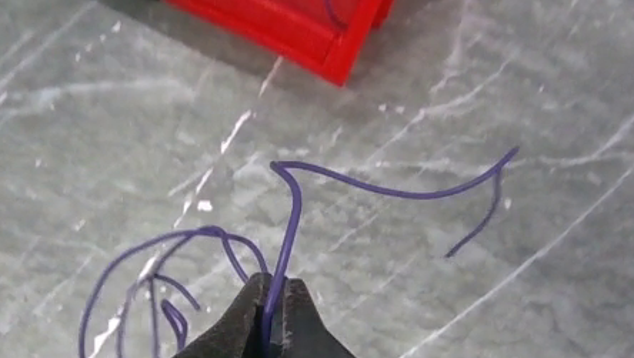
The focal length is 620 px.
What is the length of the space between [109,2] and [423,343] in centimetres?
28.4

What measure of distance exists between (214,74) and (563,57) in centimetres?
21.5

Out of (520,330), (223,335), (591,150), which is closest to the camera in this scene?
(223,335)

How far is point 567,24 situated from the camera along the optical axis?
39.3 cm

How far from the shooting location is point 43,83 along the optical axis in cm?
38.2

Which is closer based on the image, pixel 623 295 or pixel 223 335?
pixel 223 335

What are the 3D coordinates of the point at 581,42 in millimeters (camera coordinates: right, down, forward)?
(163, -84, 391)

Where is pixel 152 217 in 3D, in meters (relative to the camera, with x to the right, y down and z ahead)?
(-0.098, 0.023, 0.363)

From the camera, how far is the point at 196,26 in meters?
0.39

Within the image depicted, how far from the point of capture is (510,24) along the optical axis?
393mm

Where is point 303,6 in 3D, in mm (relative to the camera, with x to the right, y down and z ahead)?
(-9, -107, 392)

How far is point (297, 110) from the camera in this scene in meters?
0.38

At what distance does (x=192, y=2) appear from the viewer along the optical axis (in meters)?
0.36

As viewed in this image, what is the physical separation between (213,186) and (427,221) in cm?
12.8

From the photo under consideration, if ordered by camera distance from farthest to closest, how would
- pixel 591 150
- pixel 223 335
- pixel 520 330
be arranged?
pixel 591 150 → pixel 520 330 → pixel 223 335

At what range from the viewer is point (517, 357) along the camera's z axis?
1.135ft

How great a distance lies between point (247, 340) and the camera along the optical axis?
0.10 m

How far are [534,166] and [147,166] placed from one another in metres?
0.23

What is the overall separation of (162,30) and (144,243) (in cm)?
13.4

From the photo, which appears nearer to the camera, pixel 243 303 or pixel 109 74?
pixel 243 303

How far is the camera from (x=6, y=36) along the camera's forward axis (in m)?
0.39

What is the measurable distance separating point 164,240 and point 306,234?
0.272 feet

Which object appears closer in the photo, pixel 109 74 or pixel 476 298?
pixel 476 298
